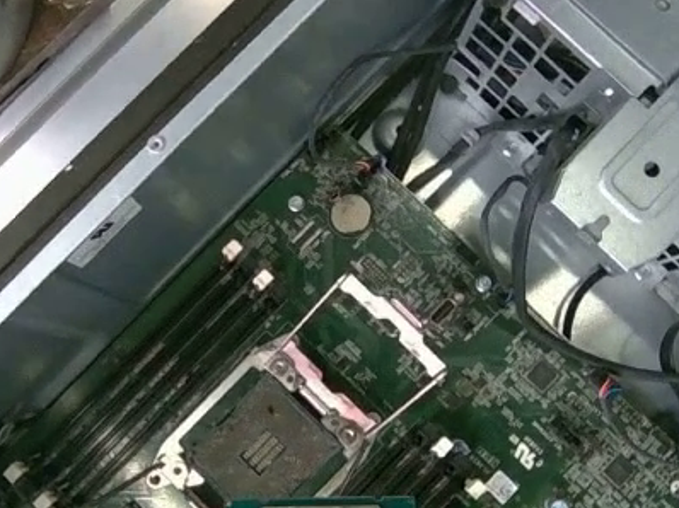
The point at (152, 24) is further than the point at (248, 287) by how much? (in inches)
2.2
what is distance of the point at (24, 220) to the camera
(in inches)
7.3
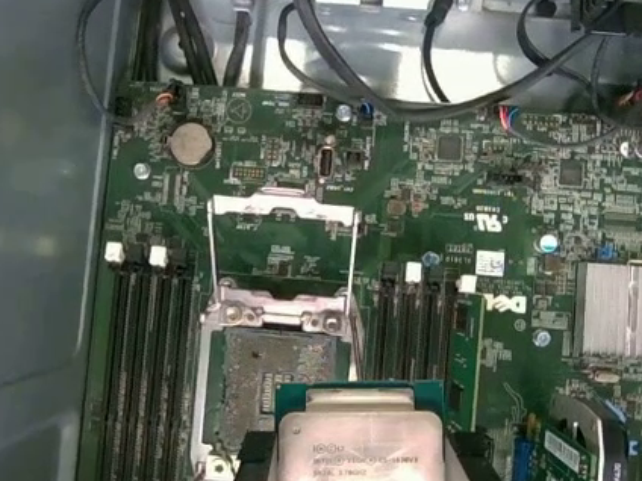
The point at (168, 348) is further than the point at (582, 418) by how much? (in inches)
2.3
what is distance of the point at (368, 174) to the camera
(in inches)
11.2
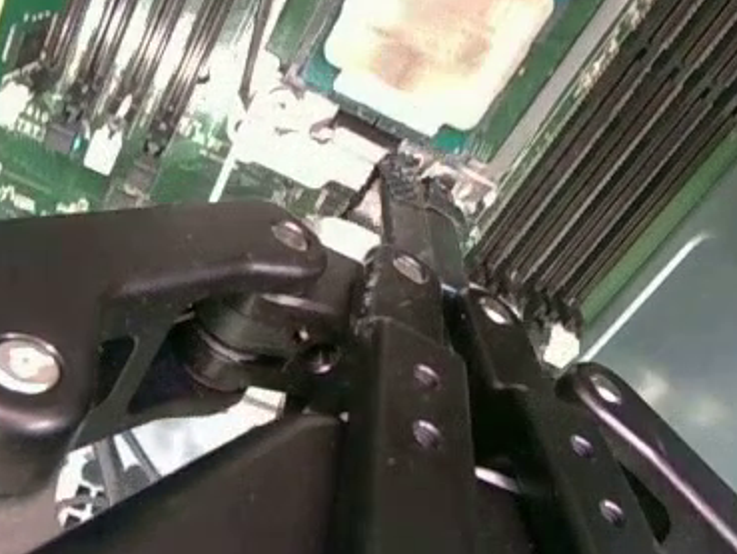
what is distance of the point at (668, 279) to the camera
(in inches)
8.7
